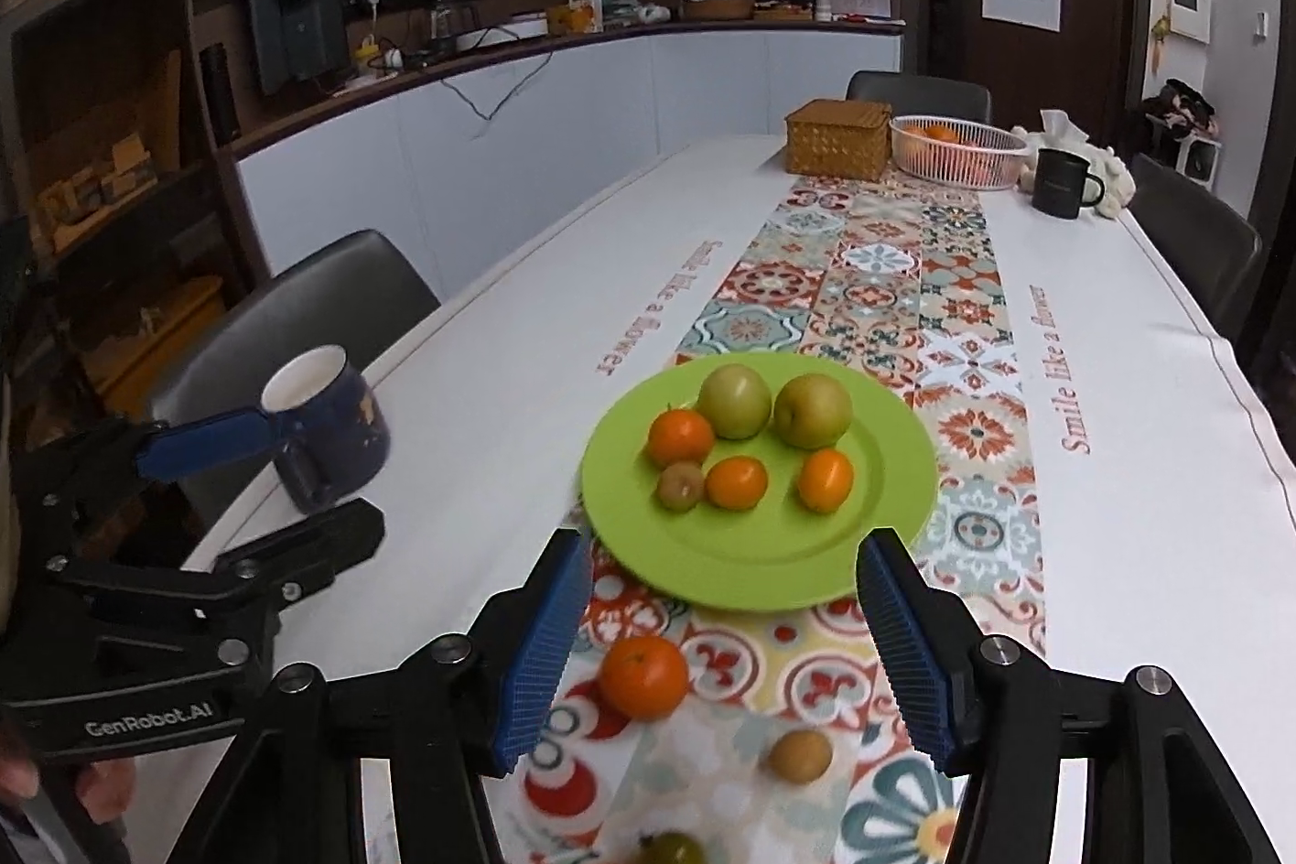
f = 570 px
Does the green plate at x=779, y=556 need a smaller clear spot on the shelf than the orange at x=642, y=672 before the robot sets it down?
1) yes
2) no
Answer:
2) no
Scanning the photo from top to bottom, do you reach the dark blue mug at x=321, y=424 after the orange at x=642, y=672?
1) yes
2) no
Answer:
2) no
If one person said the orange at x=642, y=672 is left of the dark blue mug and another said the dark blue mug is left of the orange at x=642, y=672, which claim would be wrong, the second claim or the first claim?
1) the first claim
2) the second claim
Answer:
1) the first claim
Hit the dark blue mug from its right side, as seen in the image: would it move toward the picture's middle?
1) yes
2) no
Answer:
2) no
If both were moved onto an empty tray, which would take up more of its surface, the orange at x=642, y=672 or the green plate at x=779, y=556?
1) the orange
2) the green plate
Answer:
2) the green plate
